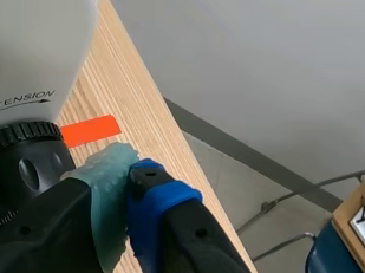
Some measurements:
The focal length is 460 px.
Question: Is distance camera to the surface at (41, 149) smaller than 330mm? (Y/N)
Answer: Y.

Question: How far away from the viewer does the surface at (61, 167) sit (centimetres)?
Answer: Somewhere near 20.7cm.

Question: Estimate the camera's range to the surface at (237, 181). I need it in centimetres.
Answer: Approximately 150.3cm.

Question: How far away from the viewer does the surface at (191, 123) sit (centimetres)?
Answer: Roughly 141.7cm.

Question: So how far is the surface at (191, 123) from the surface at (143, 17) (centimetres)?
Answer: That's roughly 40.7cm.

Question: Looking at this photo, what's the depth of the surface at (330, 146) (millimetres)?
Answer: About 1443mm.

